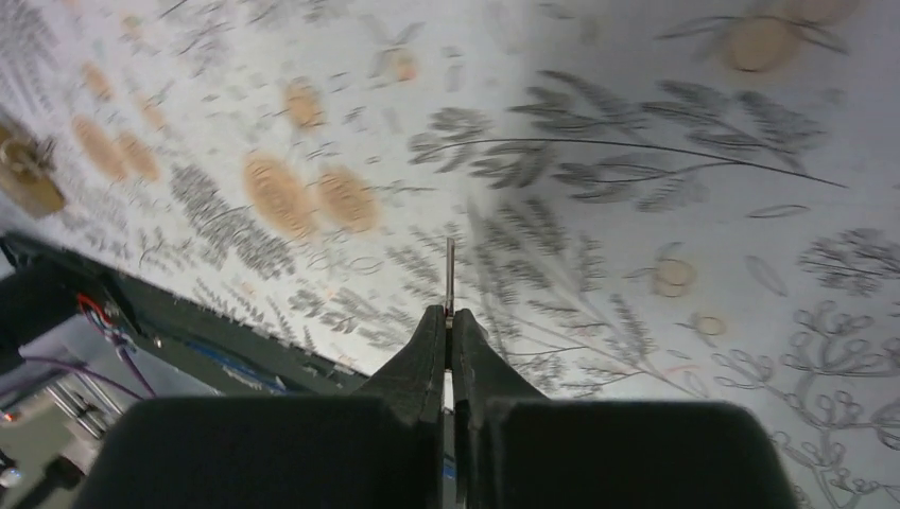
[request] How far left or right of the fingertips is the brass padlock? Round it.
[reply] Left 32 centimeters.
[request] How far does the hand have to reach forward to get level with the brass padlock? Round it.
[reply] 18 centimeters.
